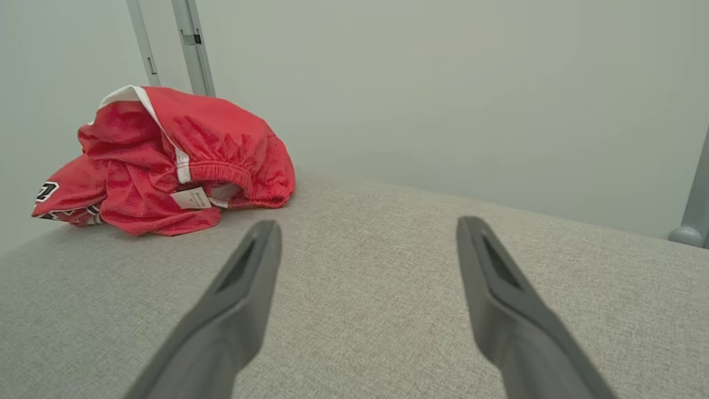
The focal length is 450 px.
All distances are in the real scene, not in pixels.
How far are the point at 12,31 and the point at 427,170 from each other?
729 millimetres

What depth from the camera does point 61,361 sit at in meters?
0.297

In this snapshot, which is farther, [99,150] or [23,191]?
[23,191]

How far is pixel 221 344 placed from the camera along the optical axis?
3.04 inches

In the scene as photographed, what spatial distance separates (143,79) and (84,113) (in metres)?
0.145

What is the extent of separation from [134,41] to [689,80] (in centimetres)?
94.0

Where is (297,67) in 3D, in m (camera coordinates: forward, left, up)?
(0.871, 0.112, 0.259)

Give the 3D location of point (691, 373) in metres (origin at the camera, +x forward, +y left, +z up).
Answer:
(0.240, -0.186, -0.096)

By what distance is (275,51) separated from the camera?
885 mm

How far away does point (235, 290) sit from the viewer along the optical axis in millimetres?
87

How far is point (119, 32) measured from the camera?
857 mm

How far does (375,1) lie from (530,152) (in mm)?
348

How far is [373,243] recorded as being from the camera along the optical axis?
15.17 inches

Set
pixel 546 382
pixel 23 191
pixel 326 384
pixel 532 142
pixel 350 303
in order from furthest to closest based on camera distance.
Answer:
1. pixel 23 191
2. pixel 532 142
3. pixel 350 303
4. pixel 326 384
5. pixel 546 382

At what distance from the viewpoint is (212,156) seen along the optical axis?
1.339 ft

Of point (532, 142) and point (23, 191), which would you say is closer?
point (532, 142)

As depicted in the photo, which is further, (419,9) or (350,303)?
(419,9)

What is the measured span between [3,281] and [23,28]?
0.526 metres

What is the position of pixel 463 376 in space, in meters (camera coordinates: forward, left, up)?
(0.251, -0.062, -0.100)

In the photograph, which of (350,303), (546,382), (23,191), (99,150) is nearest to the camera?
(546,382)

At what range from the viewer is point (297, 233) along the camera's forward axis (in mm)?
409

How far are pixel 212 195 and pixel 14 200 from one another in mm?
539

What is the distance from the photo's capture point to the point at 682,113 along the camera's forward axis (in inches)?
21.94
